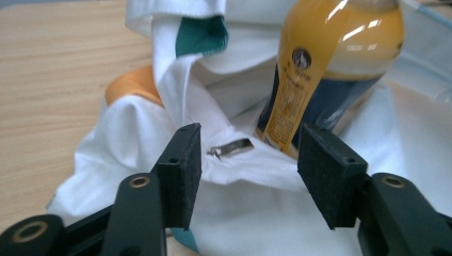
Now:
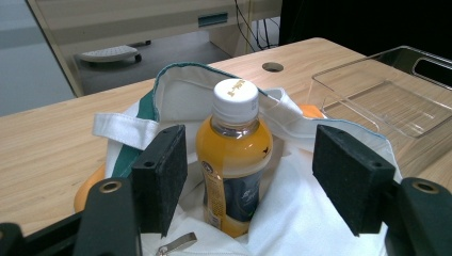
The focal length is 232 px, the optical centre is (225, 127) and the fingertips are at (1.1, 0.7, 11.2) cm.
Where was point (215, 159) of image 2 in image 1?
[323, 43]
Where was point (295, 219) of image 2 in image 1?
[386, 161]
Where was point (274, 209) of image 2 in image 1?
[355, 148]
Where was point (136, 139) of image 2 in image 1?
[204, 8]
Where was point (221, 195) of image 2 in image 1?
[298, 111]
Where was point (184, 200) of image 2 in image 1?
[230, 121]
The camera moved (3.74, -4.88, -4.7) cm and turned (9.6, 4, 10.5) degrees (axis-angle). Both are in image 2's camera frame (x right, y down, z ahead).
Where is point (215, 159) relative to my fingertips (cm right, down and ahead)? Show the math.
In image 1: (323, 43)
Lens distortion: small
Without the rotation = (323, 43) rotated by (-9.6, -4, -10.5) degrees = (288, 72)
Shift in y = 72 - 159 = -87 px
Pixels from centre = 72 - 127 = -55 px
Depth = (focal length * move down - pixels from centre * move ahead) / shift = (232 * (-4.88) - (-55) * (-4.7)) / (-87) = (-1132.16 - 258.5) / (-87) = -1390.66 / (-87) = 16.0 cm
Right of the camera = (x - centre x) * depth / focal length = (215 - 225) * 16.0 / 232 = -0.7 cm
Down from the camera = (y - centre y) * depth / focal length = (159 - 127) * 16.0 / 232 = 2.2 cm
Offset = (right, down, depth) - fingertips = (-0.7, 2.2, 16.0) - (1.1, 0.7, 11.2) = (-1.8, 1.5, 4.8) cm
Between the fingers? no
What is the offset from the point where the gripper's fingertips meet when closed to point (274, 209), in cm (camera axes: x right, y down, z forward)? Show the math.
In image 1: (355, 148)
Lens distortion: small
Without the rotation = (355, 148) rotated by (-9.6, -4, -10.5) degrees = (342, 164)
Shift in x = 342 - 274 = 68 px
Pixels from centre = 342 - 225 = 117 px
Depth = (focal length * move right - pixels from centre * move ahead) / shift = (232 * 3.74 - 117 * (-4.7)) / 68 = (867.68 - (-549.9)) / 68 = 1417.58 / 68 = 20.8 cm
Right of the camera = (x - centre x) * depth / focal length = (274 - 225) * 20.8 / 232 = 4.4 cm
Down from the camera = (y - centre y) * depth / focal length = (209 - 127) * 20.8 / 232 = 7.4 cm
Offset = (right, down, depth) - fingertips = (4.4, 7.4, 20.8) - (1.1, 0.7, 11.2) = (3.3, 6.7, 9.6) cm
Between the fingers? no
